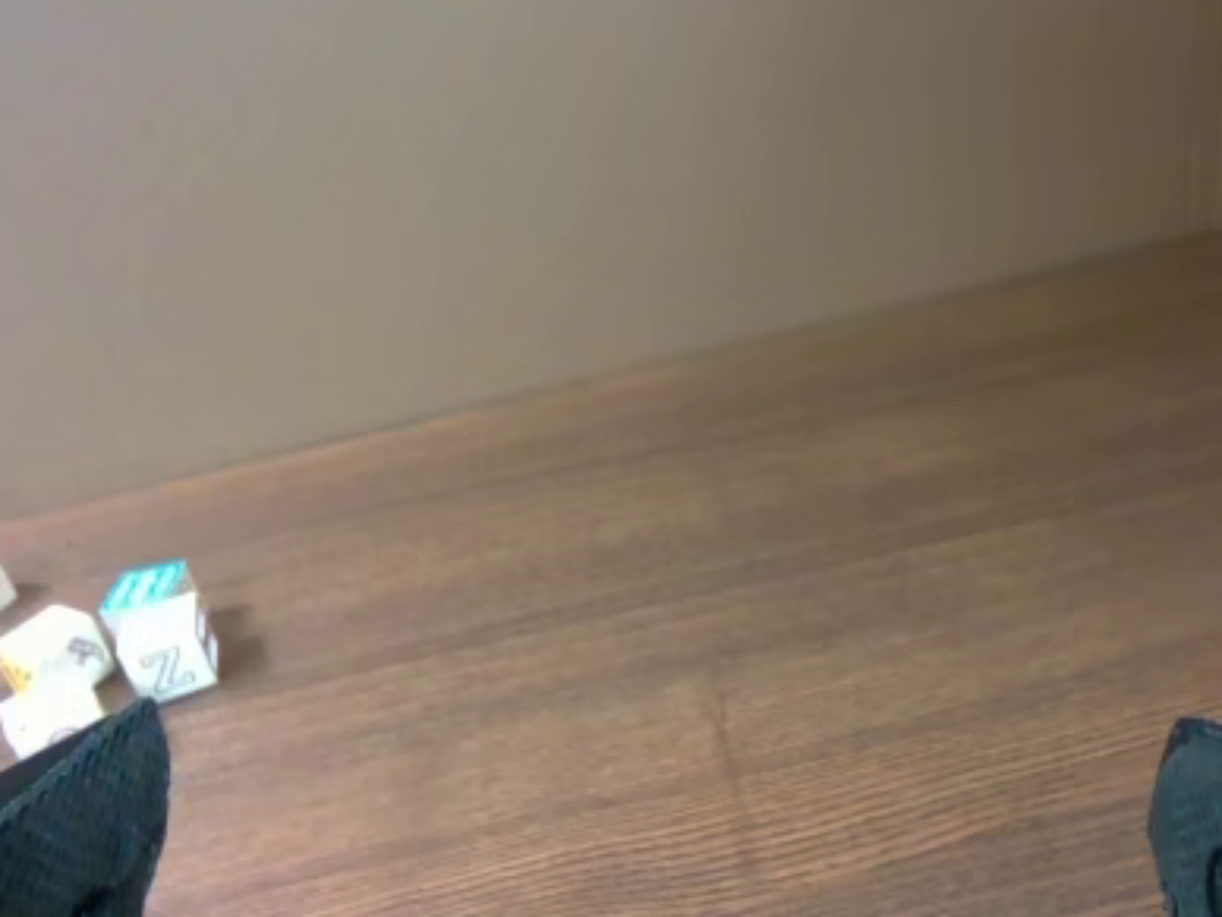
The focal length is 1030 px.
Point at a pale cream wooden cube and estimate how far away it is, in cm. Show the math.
Pixel: (162, 631)
Edge pixels: (153, 602), (180, 693)
Size in the image = sqrt((180 - 153)^2 + (693 - 602)^2) = 95 px
Physical size ≈ 3.9 cm
Depth = focal length * physical size / size in the image = 1030 * 3.9 / 95 = 42.3 cm
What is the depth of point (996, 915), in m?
0.275
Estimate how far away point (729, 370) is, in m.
0.619
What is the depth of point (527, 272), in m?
0.615
